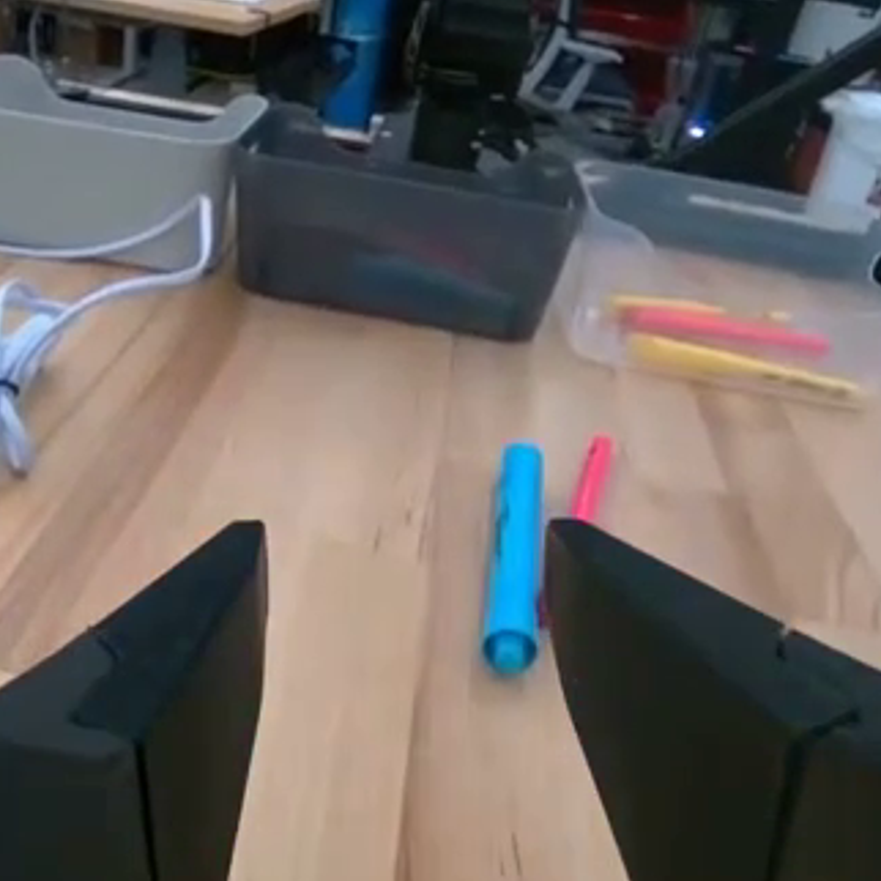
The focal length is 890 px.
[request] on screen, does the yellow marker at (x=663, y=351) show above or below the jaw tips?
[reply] above
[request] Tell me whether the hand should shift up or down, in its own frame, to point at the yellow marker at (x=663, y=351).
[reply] down
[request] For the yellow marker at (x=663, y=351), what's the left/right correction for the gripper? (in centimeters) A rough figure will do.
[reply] right: 18
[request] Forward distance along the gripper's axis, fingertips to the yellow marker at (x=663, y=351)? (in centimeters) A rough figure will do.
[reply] 39
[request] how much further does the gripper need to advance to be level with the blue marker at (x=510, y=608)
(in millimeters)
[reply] 162
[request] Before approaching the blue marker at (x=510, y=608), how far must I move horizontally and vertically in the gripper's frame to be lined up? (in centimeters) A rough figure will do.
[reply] right: 5, down: 11
